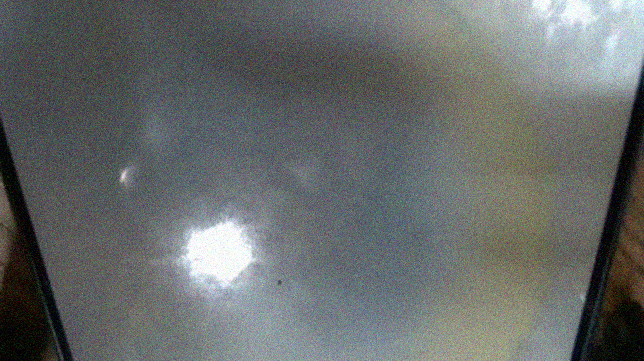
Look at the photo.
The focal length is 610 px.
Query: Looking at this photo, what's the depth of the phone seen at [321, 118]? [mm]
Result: roughly 75 mm
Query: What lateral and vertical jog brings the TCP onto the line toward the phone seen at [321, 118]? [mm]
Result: 1 mm right and 41 mm up
